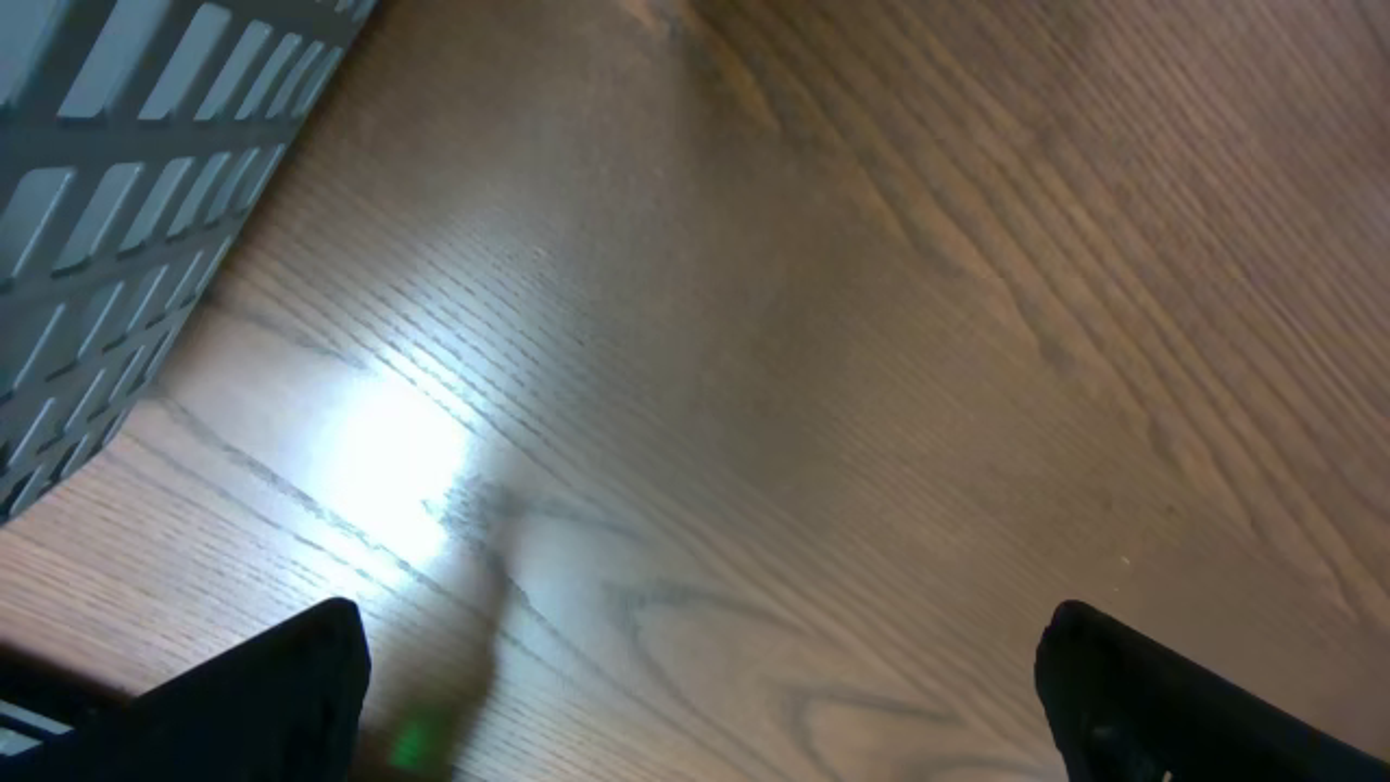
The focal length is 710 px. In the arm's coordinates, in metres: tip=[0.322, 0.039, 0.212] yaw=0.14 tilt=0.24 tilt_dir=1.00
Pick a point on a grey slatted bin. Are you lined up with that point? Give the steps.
Grey slatted bin: pixel (161, 90)
Spot straight below the gripper: (618, 330)
Offset right in the picture ~ -0.101 m
Offset up in the picture ~ 0.079 m
Picture right, in the arm's axes = (cos(yaw), sin(yaw)) = (cos(0.14), sin(0.14)) = (0.990, 0.140)
Picture up, in the arm's axes = (-sin(yaw), cos(yaw)) = (-0.140, 0.990)
Move = offset right * picture right + offset up * picture up = -0.101 * (0.990, 0.140) + 0.079 * (-0.140, 0.990) = (-0.111, 0.064) m
Goal = tip + move = (0.322, 0.039) + (-0.111, 0.064) = (0.211, 0.103) m
Distance to move = sqrt((-0.111)**2 + 0.064**2) = 0.128 m
Lined up (within 0.02 m)? 0.128 >= 0.02, so no
